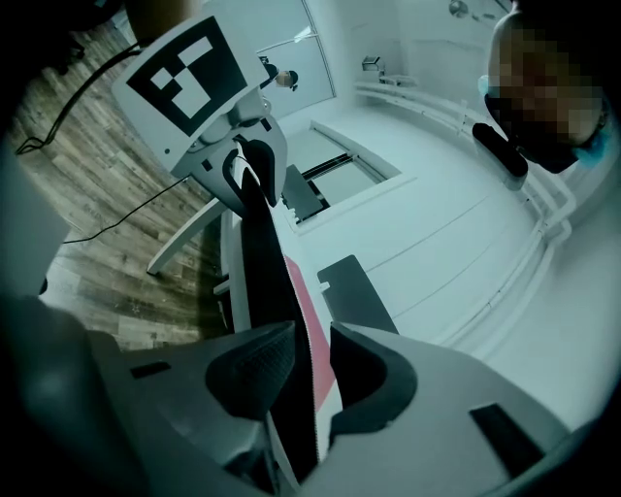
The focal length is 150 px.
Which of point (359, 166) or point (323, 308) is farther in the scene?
point (359, 166)

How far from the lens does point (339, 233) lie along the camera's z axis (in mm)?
1094

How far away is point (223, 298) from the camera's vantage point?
109.9 cm

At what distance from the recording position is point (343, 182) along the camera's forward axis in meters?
1.59

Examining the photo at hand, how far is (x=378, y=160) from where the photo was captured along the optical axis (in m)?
1.35

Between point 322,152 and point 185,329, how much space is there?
2.48m

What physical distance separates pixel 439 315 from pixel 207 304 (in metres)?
1.56

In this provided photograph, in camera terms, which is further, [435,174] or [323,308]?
[435,174]

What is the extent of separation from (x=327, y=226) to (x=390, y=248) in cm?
49.9

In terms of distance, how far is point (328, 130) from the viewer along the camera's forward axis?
2.00 meters

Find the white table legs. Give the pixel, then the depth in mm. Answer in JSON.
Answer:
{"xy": [179, 234], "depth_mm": 543}

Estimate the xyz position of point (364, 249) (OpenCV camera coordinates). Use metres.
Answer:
(0.378, 0.008, 0.981)

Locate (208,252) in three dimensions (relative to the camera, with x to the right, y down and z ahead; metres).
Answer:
(-0.940, 0.038, 1.199)

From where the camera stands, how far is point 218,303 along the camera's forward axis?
1.05m

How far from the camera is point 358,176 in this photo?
5.142 ft

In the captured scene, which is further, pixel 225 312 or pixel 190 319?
pixel 225 312

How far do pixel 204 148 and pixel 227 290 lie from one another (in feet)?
3.93

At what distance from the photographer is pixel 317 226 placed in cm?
117.1
